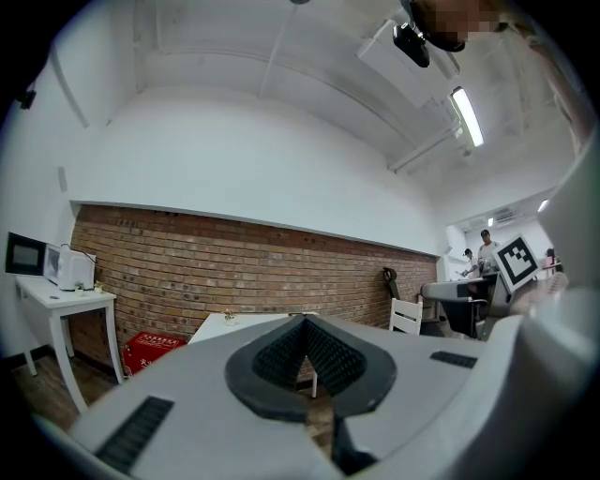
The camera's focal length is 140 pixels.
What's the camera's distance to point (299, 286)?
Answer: approximately 1118 mm
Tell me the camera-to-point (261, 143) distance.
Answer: approximately 1116 mm
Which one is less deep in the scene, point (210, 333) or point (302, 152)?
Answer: point (210, 333)
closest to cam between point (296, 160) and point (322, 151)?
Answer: point (296, 160)
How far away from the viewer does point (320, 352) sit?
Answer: approximately 82 mm
